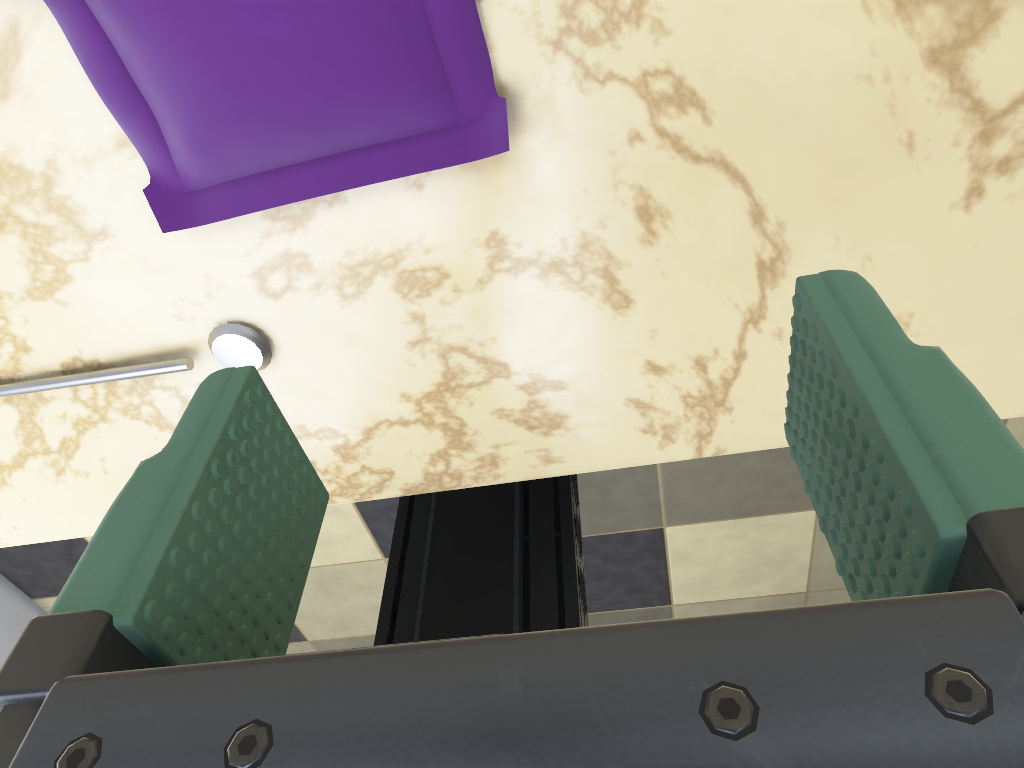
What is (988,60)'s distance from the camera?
30.4cm

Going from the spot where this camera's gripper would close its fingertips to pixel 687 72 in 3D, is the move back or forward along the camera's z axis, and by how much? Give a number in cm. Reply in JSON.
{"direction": "forward", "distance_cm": 17.7}

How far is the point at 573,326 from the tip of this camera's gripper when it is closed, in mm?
275

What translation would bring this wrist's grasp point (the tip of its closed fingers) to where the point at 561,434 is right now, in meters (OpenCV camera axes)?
(0.030, 0.031, 0.329)

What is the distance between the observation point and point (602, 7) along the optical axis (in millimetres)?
292

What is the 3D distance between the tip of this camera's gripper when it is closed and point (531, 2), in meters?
0.229

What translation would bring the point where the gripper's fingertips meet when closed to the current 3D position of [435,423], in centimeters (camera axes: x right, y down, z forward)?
(-5.4, 2.3, 32.4)

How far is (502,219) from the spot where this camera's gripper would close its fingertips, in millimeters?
243

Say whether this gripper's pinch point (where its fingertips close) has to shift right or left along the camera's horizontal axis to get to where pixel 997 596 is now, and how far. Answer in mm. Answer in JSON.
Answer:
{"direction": "right", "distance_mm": 39}

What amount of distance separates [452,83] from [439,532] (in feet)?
2.377

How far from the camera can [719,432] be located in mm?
457

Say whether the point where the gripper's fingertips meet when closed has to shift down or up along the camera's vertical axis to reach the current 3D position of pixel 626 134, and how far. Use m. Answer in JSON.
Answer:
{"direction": "up", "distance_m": 0.122}

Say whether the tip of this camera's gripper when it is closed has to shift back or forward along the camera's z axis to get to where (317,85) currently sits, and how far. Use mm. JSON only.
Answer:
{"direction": "forward", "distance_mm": 167}

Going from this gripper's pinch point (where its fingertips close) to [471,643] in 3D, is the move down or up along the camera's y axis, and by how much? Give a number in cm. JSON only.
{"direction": "down", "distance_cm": 2.2}

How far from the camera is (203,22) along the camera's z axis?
0.282 m

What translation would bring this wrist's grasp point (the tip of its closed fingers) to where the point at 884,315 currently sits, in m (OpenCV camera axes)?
(0.051, -0.013, -0.031)

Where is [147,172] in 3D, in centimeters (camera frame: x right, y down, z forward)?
(-18.1, -10.5, 34.3)

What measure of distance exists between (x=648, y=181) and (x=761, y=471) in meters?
1.430

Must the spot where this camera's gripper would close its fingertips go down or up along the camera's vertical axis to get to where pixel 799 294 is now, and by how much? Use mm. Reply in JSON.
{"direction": "up", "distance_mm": 18}

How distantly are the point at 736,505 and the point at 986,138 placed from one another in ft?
4.900
